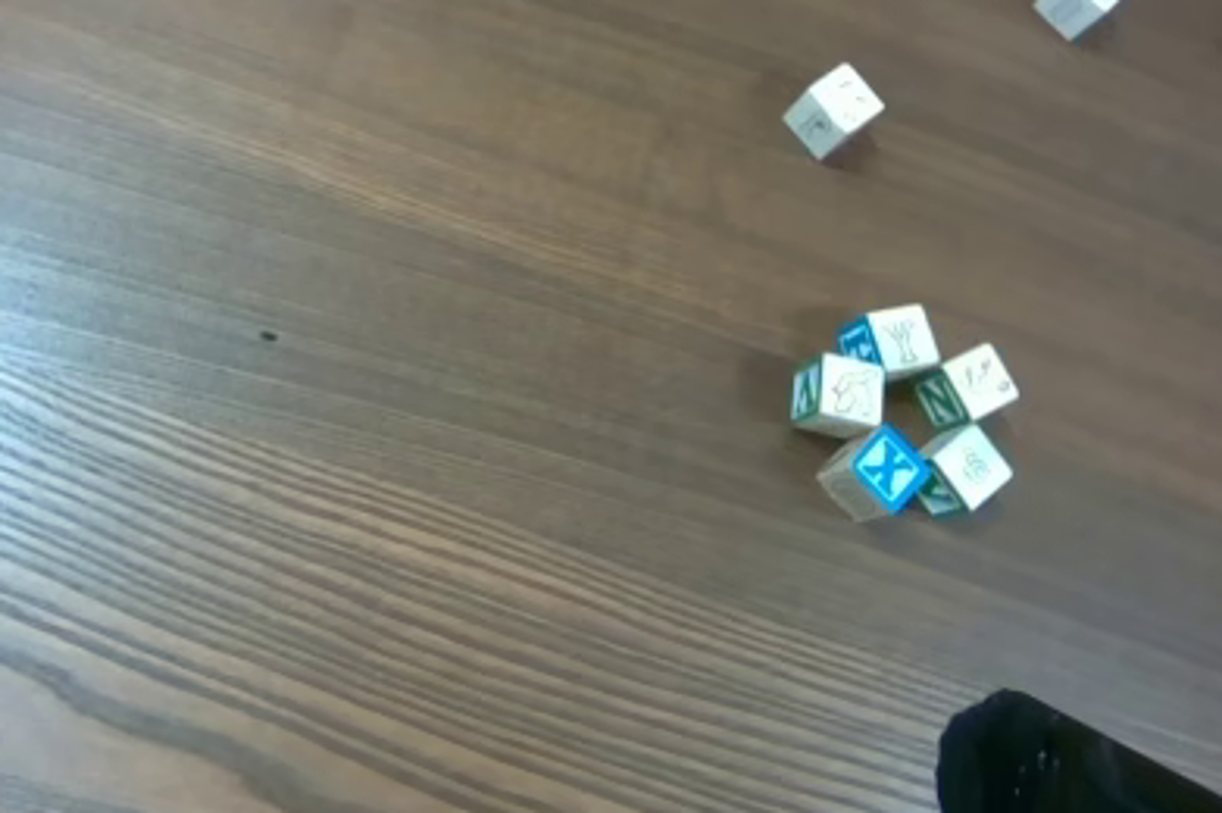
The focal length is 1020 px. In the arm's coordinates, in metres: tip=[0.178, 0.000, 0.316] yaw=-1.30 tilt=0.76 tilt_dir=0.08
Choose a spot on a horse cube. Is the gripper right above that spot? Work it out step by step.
Horse cube: at (889, 339)
Spot straight below the gripper: (336, 701)
Offset right in the image ≈ 0.243 m
Offset up in the image ≈ 0.161 m
Image right, in the arm's axes = (cos(yaw), sin(yaw)) = (cos(-1.30), sin(-1.30)) = (0.267, -0.964)
Image up, in the arm's axes = (-sin(yaw), cos(yaw)) = (0.964, 0.267)
Move = offset right × image right + offset up × image up = 0.243 × (0.267, -0.964) + 0.161 × (0.964, 0.267) = (0.220, -0.191) m
Goal = tip + move = (0.178, 0.000) + (0.220, -0.191) = (0.398, -0.191) m
Distance to move = √(0.220² + (-0.191)²) = 0.291 m
Lined up (within 0.02 m)? 0.291 ≥ 0.02, so no
